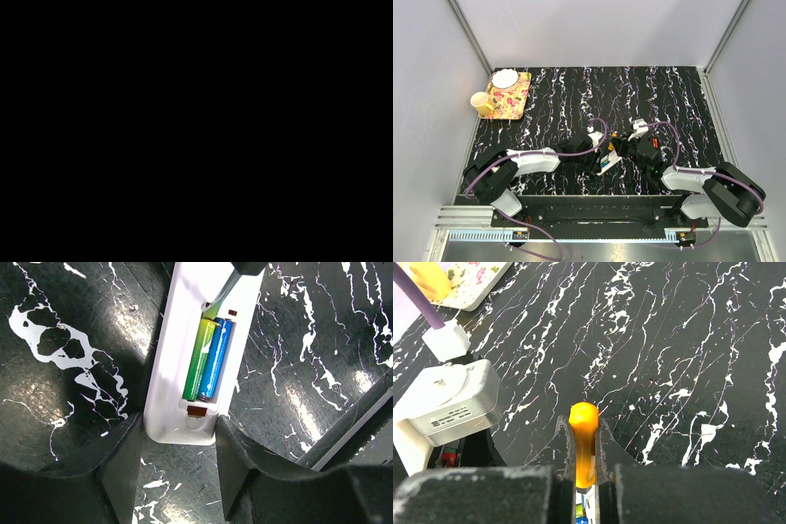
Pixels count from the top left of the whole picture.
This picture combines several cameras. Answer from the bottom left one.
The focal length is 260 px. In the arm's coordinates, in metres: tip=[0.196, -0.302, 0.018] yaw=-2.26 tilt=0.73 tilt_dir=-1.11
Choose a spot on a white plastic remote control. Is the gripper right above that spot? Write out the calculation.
White plastic remote control: pixel (181, 324)
Where the gripper would land: (178, 419)
Error right in the picture: about -0.003 m
Error up in the picture: about 0.054 m
Picture right, in the arm's axes = (cos(yaw), sin(yaw)) = (cos(-2.26), sin(-2.26)) = (-0.636, -0.772)
Picture up, in the arm's axes = (-sin(yaw), cos(yaw)) = (0.772, -0.636)
Move = error right * picture right + error up * picture up = -0.003 * (-0.636, -0.772) + 0.054 * (0.772, -0.636) = (0.044, -0.032) m
New position = tip + move = (0.196, -0.302) + (0.044, -0.032) = (0.240, -0.334) m
Length of the move = sqrt(0.044^2 + (-0.032)^2) = 0.054 m
Lined up (within 0.02 m)? 0.054 >= 0.02, so no
